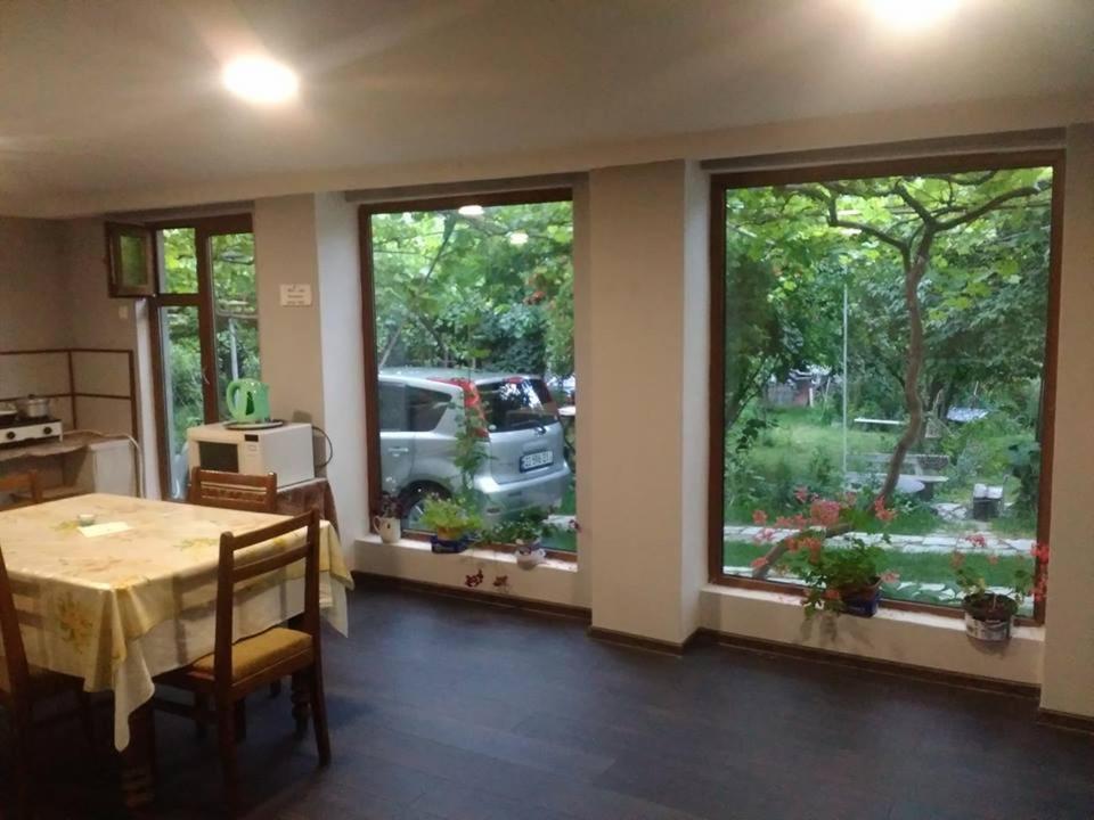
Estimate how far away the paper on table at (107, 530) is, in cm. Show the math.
Edges: (79, 532), (130, 526)
Actual size ≈ 18.5 cm
Size in the image = √((130 - 79)² + (532 - 526)²) = 51 px
Focal length ≈ 890 px
Distance = focal length × actual size / size in the image = 890 × 18.5 / 51 = 322.8 cm
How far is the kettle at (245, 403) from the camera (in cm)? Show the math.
Edges: (225, 399), (269, 399)
Actual size ≈ 23.5 cm
Size in the image = 269 - 225 = 44 px
Distance = focal length × actual size / size in the image = 890 × 23.5 / 44 = 475.3 cm
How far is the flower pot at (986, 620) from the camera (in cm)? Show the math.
Edges: (962, 607), (1018, 607)
Actual size ≈ 22.1 cm
Size in the image = 1018 - 962 = 56 px
Distance = focal length × actual size / size in the image = 890 × 22.1 / 56 = 351.2 cm
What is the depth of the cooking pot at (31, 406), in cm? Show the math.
Edges: (16, 406), (50, 406)
Actual size ≈ 20.5 cm
Size in the image = 50 - 16 = 34 px
Distance = focal length × actual size / size in the image = 890 × 20.5 / 34 = 536.6 cm
